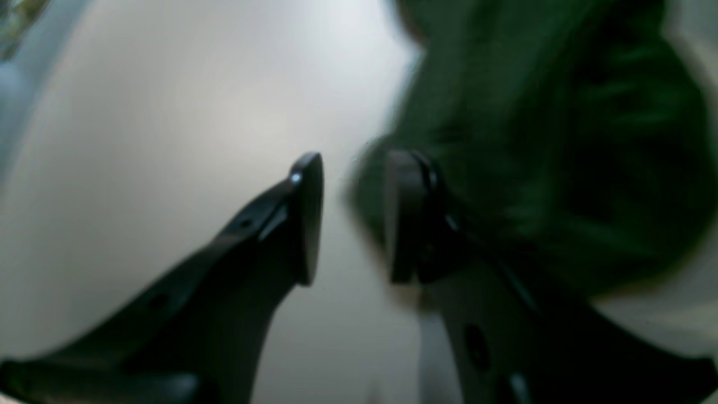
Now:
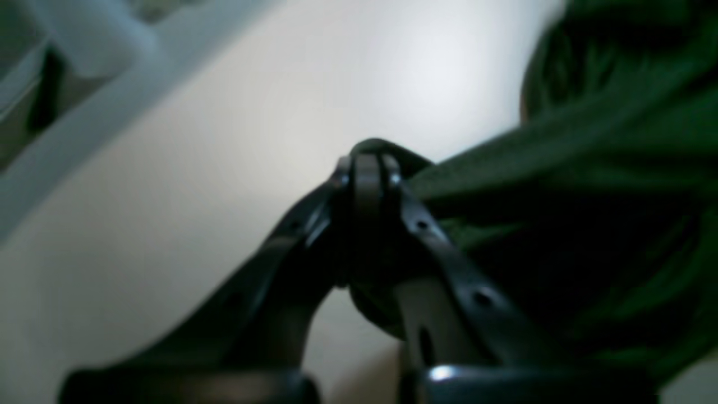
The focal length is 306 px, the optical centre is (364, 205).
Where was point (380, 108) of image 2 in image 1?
[248, 65]
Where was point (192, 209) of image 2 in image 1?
[101, 225]
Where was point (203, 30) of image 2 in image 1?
[59, 43]
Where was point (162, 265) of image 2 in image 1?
[91, 285]
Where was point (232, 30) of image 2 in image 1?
[86, 33]
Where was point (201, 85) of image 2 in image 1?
[72, 101]
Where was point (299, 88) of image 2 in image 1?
[166, 71]
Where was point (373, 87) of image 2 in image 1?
[237, 45]
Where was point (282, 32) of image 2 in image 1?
[135, 17]
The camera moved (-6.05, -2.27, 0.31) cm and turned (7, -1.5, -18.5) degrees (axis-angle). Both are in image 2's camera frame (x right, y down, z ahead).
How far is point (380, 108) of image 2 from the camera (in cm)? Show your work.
Match in image 1: (248, 65)
Lens distortion: small
Without the rotation = (248, 65) rotated by (-7, 1.5, 18.5) degrees = (304, 82)
Shift in x = 304 - 380 = -76 px
Pixels from centre = 304 - 364 = -60 px
Depth = (focal length · move right - pixels from centre · move ahead) / shift = (306 · (-6.05) - (-60) · 0.31) / (-76) = (-1851.3 - (-18.6)) / (-76) = -1832.7 / (-76) = 24.1 cm
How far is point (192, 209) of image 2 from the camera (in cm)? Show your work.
Match in image 1: (101, 225)
Lens distortion: small
Without the rotation = (101, 225) rotated by (-7, 1.5, 18.5) degrees = (116, 180)
Shift in x = 116 - 192 = -76 px
Pixels from centre = 116 - 364 = -248 px
Depth = (focal length · move right - pixels from centre · move ahead) / shift = (306 · (-6.05) - (-248) · 0.31) / (-76) = (-1851.3 - (-76.88)) / (-76) = -1774.42 / (-76) = 23.3 cm
